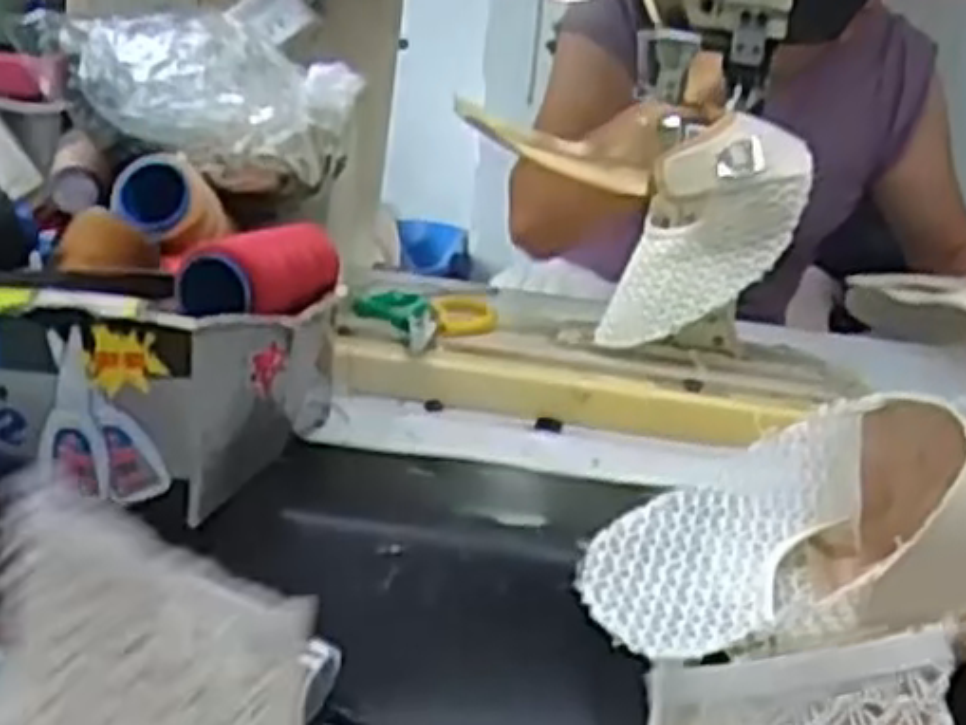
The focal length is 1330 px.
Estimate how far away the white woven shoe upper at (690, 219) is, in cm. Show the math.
Endpoints: (487, 136), (797, 136)
Real size: about 22.9 cm
Size in pixels = 797 - 487 = 310 px
Distance = focal length * real size / size in pixels = 1330 * 22.9 / 310 = 98.2 cm
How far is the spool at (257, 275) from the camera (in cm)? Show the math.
Endpoints: (175, 286), (339, 261)
Real size: about 9.0 cm
Size in pixels = sqrt((339 - 175)^2 + (286 - 261)^2) = 166 px
Distance = focal length * real size / size in pixels = 1330 * 9.0 / 166 = 72.1 cm
